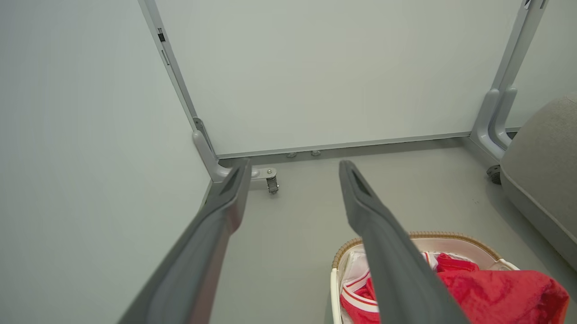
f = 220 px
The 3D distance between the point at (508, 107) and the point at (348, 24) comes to 62.4 centimetres.
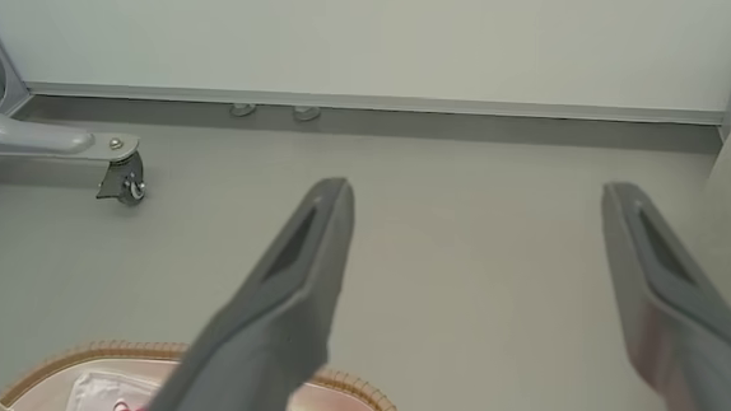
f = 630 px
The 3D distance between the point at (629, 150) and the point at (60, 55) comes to 75.8 centimetres.
